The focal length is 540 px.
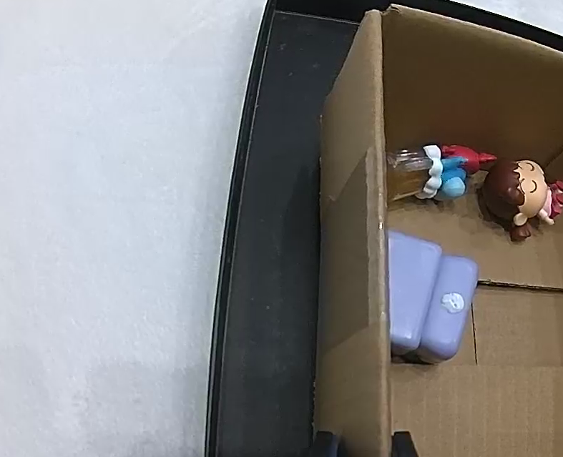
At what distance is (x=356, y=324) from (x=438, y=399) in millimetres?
94

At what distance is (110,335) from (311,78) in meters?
0.181

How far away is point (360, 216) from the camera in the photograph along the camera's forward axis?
16.6 cm

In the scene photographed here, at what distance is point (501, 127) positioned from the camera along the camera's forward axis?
0.814 feet

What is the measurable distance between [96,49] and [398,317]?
233 millimetres

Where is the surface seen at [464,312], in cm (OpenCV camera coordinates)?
(7.3, 3.3, 20.2)

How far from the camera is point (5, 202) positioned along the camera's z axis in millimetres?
249

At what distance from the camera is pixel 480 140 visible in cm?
25.7

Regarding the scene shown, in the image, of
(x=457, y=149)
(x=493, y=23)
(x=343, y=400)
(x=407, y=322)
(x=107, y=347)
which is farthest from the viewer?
(x=493, y=23)

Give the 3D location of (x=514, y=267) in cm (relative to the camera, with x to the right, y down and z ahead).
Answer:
(12.0, 1.8, 25.7)

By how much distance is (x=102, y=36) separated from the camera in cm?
30.0

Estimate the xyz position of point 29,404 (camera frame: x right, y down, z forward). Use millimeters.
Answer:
(-116, 73, 212)

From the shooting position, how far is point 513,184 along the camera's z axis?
0.814 ft

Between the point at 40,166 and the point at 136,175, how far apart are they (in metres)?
0.054

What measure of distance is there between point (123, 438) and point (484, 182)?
0.712ft

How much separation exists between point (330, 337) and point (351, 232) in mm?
37

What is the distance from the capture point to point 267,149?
0.280 m

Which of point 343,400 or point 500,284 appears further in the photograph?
point 500,284

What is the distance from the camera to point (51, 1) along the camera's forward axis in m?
0.309

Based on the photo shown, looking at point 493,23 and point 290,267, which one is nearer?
point 290,267

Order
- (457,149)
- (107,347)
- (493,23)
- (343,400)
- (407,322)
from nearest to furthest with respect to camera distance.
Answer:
(343,400), (407,322), (107,347), (457,149), (493,23)

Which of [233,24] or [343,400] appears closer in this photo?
[343,400]

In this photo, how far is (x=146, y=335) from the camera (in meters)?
0.233
